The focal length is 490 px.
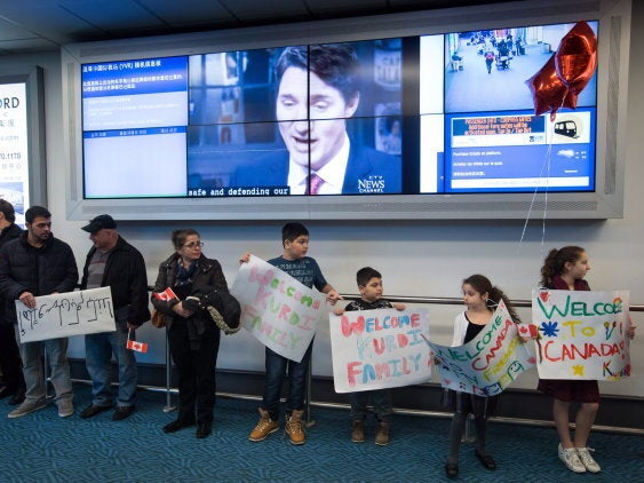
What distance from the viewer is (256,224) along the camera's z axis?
3.90 m

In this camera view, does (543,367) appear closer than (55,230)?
Yes

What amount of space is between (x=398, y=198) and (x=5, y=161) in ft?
11.7

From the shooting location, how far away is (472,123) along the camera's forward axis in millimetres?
3325

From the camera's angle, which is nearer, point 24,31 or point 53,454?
point 53,454

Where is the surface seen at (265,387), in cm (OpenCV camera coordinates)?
(-37, 95, 320)

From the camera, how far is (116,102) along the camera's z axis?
3955mm

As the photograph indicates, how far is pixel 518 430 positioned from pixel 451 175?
179 cm

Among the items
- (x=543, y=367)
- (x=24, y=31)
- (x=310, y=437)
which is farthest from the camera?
(x=24, y=31)

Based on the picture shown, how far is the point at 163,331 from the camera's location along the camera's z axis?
13.6ft

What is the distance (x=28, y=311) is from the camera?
3402mm

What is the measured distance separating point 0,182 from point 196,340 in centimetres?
273

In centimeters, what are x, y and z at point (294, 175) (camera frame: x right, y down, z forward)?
(-20, -49, 363)

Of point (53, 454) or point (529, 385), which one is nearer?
point (53, 454)

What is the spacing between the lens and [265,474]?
8.87 ft

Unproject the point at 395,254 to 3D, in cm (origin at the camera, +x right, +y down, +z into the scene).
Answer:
(55, 10, 368)

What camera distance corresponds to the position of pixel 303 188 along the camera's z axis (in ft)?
11.9

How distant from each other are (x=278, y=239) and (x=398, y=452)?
177cm

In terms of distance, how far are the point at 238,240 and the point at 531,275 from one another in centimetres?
222

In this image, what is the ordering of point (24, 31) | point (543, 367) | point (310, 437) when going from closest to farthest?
1. point (543, 367)
2. point (310, 437)
3. point (24, 31)

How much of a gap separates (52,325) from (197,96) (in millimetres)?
1990

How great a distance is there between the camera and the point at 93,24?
382cm

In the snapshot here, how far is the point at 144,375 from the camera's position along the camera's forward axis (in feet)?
13.6
